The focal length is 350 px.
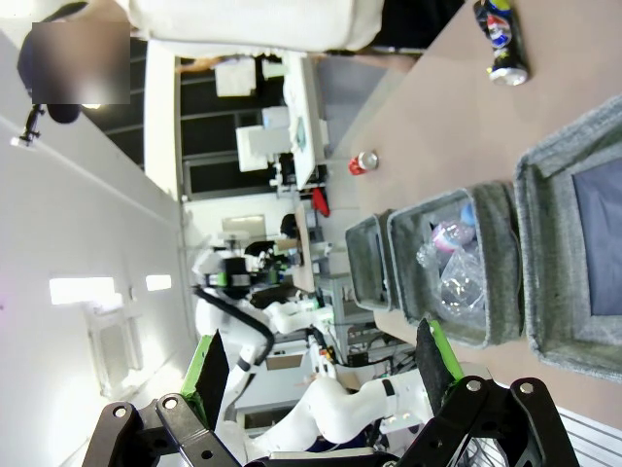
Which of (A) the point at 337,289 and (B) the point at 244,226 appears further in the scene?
(B) the point at 244,226

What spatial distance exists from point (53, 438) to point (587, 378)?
8.257ft

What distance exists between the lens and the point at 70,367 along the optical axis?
2006mm

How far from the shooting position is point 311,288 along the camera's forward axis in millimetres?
2535

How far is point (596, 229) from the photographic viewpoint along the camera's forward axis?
290 millimetres

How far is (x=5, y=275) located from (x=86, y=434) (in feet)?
4.199

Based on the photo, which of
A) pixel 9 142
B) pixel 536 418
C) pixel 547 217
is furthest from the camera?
pixel 9 142

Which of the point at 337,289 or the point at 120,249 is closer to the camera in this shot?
the point at 337,289

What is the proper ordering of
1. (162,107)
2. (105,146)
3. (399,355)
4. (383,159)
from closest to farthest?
(383,159) → (399,355) → (105,146) → (162,107)

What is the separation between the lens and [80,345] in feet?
7.244

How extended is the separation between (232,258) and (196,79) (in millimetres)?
5988

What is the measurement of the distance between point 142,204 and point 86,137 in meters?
1.539

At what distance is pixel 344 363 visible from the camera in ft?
7.530

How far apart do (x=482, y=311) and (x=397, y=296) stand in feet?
0.756

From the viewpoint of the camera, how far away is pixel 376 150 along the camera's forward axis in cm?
92.3

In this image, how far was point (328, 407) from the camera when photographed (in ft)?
2.729

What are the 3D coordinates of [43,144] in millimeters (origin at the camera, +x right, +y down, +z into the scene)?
(-1868, -689, 1941)

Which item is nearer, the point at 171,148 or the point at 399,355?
the point at 399,355

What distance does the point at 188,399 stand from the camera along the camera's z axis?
0.102 meters

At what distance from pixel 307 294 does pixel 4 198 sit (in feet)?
7.606

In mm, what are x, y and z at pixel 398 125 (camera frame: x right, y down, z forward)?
(202, -266, 761)

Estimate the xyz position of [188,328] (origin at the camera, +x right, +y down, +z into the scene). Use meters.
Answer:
(-1.923, 1.355, 5.337)

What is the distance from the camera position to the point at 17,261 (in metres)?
1.613
